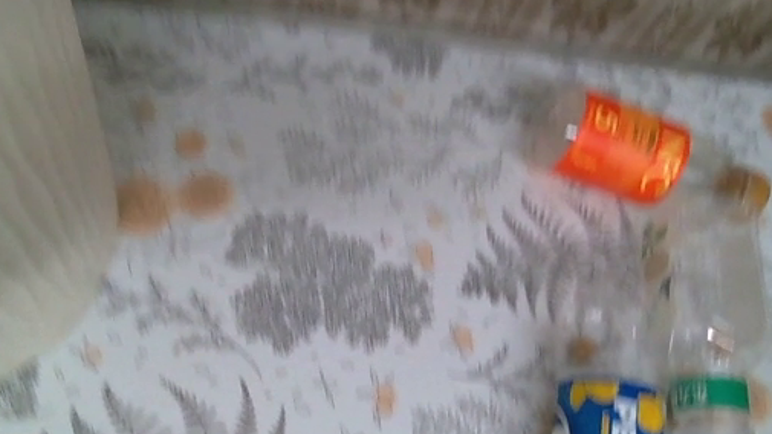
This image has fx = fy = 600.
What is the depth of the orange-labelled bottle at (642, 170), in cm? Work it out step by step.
Real size ≈ 5.4 cm
Opposite edges: (632, 200), (663, 117)
Size in pixels = √((663 − 632)² + (200 − 117)²) = 89 px
Distance from the camera = focal length × real size / size in pixels = 600 × 5.4 / 89 = 36.4 cm
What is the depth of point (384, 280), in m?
0.37
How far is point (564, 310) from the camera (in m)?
0.38
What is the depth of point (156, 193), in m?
0.36
